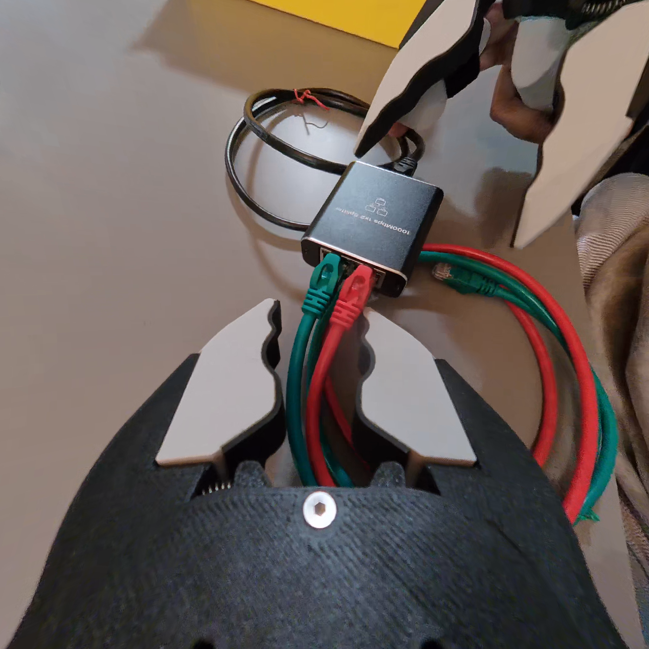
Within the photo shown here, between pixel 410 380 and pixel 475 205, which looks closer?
pixel 410 380

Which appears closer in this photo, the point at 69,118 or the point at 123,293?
the point at 123,293

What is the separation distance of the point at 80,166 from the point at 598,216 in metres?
0.463

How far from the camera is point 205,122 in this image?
0.223m

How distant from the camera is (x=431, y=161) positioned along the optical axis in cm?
22.6

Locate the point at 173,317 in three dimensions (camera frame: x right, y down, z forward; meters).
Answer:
(-0.092, -0.004, 0.166)

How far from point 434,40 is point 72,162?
25.3 cm

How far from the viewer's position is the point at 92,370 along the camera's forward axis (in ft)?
0.499

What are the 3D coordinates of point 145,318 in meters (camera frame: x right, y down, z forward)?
(-0.108, -0.004, 0.164)

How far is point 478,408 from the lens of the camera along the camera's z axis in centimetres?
7.4

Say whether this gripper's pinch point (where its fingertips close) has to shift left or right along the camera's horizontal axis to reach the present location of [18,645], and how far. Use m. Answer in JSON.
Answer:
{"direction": "left", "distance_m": 0.043}

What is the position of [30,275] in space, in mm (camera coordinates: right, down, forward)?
(-182, -30, 168)

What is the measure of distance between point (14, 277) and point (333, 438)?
21.6 cm

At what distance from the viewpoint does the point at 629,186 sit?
0.281 metres

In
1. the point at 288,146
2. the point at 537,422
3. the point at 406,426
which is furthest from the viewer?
the point at 288,146

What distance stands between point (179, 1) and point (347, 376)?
16.27 inches

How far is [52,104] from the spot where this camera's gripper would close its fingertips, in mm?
284

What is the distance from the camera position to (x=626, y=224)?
0.267 m

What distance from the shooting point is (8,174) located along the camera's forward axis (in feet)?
0.631

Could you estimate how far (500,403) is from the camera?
162 mm

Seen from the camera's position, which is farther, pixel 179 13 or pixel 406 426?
pixel 179 13

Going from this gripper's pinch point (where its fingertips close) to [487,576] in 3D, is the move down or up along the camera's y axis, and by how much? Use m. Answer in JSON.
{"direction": "down", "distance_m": 0.048}

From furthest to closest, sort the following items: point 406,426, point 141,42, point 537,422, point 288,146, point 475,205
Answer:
1. point 141,42
2. point 475,205
3. point 288,146
4. point 537,422
5. point 406,426

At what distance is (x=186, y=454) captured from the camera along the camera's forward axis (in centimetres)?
6.3

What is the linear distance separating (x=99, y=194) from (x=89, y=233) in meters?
0.033

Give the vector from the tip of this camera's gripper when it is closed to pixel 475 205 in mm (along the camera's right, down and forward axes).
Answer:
(120, -84, 69)

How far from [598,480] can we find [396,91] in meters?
0.240
